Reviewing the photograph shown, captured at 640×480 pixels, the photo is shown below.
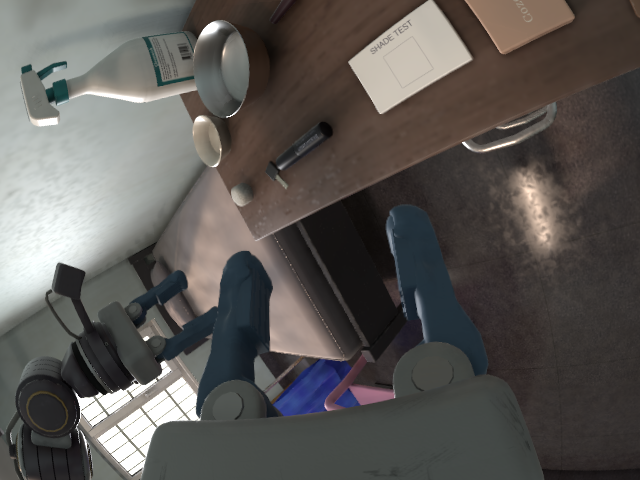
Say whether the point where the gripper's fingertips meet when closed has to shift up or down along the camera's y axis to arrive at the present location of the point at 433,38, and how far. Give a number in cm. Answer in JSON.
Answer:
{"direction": "up", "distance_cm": 16.3}

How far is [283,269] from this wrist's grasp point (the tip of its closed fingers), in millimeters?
911

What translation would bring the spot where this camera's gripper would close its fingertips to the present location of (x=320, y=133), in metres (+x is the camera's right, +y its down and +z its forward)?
(-0.002, -0.112, 0.172)

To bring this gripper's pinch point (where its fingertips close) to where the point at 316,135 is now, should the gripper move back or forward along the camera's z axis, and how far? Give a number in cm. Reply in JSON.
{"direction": "forward", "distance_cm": 17.6}

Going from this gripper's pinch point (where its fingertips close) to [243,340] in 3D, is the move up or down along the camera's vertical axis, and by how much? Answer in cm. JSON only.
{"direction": "down", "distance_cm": 2.7}

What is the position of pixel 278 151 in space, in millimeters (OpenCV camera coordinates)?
(-53, -112, 374)

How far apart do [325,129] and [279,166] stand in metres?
0.09

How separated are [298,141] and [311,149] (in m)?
0.02

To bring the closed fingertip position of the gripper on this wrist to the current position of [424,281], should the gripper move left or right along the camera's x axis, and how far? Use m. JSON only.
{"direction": "right", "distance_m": 0.027}

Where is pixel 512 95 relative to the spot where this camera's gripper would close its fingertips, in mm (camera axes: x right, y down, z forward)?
(142, -113, 57)

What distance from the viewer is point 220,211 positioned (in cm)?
112.3

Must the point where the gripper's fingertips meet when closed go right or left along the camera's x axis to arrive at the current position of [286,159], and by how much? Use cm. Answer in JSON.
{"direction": "left", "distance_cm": 4.1}

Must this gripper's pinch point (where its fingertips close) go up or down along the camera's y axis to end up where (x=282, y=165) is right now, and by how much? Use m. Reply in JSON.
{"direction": "up", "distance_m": 0.093}

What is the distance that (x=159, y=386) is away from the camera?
2.23 metres

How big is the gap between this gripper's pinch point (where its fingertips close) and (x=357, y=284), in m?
0.98

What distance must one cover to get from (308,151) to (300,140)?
0.59 inches

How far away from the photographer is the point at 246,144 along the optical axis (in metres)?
0.41

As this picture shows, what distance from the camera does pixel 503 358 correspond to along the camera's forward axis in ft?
3.81

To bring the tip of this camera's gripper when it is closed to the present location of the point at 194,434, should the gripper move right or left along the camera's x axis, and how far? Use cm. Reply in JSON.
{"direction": "left", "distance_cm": 2.6}

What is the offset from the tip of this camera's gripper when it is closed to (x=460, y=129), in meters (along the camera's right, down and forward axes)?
(0.113, -0.096, 0.098)
